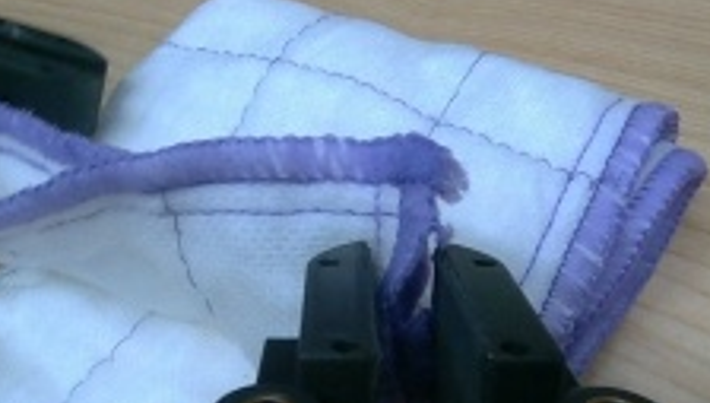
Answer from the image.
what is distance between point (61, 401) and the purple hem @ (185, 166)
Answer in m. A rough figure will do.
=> Point (61, 401) and the purple hem @ (185, 166) are 0.07 m apart.
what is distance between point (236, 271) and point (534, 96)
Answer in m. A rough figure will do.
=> Point (236, 271) and point (534, 96) are 0.07 m apart.
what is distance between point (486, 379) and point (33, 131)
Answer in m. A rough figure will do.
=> Point (486, 379) and point (33, 131) are 0.11 m apart.
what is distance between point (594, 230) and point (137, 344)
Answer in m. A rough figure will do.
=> Point (594, 230) and point (137, 344) are 0.09 m apart.
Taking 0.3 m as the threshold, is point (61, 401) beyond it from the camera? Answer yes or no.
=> No.
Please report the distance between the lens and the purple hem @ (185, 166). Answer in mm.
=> The range from the camera to the purple hem @ (185, 166) is 114 mm.
